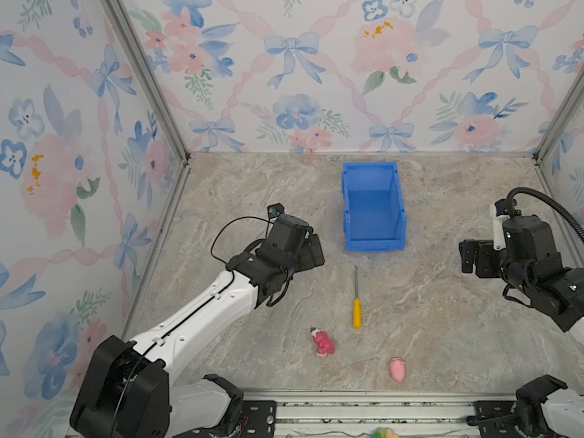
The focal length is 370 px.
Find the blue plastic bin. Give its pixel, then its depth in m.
(364, 191), 1.127 m
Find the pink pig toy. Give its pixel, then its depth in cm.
(397, 367), 80.8 cm
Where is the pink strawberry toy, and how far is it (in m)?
(324, 345), 0.818 m
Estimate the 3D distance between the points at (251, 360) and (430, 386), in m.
0.40
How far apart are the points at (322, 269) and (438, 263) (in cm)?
30.5
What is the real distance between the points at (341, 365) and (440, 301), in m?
0.28
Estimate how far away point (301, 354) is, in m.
0.84
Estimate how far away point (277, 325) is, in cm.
88.2
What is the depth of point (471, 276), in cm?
95.7
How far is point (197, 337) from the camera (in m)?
0.48
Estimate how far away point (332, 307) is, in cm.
91.0
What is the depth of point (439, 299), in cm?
92.5
